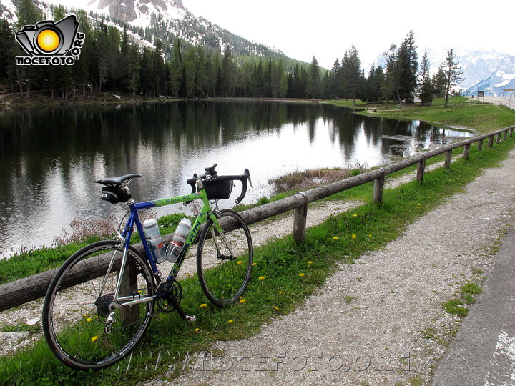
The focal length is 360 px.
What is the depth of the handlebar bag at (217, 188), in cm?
400.4
